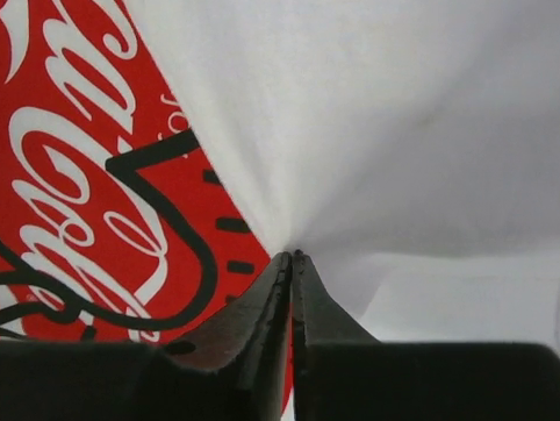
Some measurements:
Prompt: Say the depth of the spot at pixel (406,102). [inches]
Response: 6.2 in

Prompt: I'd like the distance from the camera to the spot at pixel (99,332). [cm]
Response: 23.1 cm

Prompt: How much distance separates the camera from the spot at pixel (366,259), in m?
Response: 0.189 m

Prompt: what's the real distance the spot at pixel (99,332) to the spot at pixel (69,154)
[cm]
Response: 9.3 cm

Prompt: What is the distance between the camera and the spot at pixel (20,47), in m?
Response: 0.172 m

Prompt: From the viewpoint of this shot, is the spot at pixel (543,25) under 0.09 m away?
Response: no

